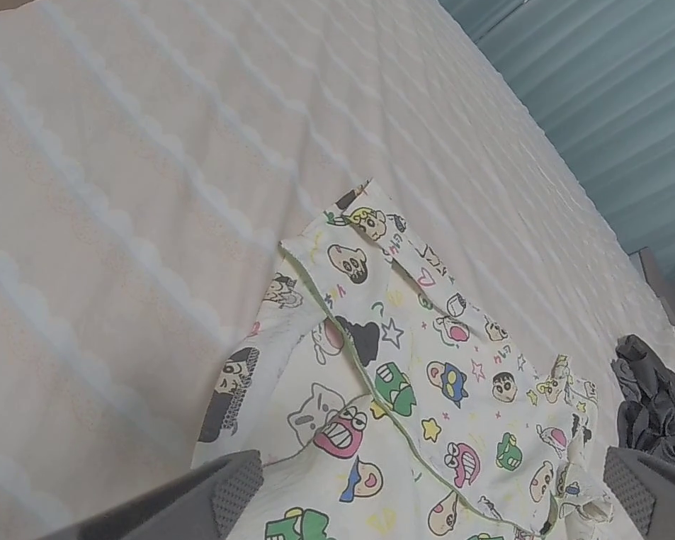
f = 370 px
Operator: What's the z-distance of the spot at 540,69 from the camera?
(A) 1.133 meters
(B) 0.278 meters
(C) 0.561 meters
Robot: A
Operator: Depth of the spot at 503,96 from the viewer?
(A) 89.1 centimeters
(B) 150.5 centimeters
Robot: A
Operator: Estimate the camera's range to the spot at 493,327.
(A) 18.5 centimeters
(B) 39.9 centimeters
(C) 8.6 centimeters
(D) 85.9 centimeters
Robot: B
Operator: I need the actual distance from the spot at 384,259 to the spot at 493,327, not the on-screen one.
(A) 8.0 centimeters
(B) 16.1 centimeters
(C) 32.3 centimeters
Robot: B
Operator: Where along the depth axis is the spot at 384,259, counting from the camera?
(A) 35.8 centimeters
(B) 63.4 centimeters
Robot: A
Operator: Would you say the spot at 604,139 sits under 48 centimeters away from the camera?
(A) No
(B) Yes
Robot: A
